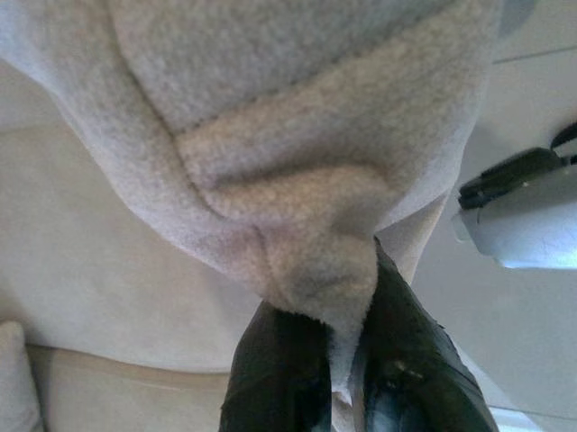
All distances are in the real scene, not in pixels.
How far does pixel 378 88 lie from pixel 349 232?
0.073 ft

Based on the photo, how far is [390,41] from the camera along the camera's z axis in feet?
0.175

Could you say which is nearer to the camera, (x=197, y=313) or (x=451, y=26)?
(x=451, y=26)

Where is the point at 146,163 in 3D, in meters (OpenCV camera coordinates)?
(-0.022, -0.009, 0.056)

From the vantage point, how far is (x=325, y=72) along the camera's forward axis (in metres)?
0.054

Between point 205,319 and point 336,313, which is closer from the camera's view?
point 336,313

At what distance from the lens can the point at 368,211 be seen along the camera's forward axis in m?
0.058

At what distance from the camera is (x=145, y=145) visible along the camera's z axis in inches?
2.17

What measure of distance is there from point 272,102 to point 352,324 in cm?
3.8

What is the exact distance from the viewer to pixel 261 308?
0.215ft

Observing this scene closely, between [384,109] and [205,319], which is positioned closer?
[384,109]

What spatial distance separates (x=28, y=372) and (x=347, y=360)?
2.114ft

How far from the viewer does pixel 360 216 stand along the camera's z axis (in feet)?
0.191

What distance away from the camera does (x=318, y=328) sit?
0.061 meters

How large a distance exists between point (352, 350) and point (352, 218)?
0.081ft

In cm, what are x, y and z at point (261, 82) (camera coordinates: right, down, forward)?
(-0.4, -2.0, 5.4)

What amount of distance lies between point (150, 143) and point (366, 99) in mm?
33

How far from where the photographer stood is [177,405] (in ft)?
1.596

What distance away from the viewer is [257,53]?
52mm

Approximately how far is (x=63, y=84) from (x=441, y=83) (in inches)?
2.27

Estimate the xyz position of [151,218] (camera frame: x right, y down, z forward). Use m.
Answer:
(-0.023, 0.000, 0.062)
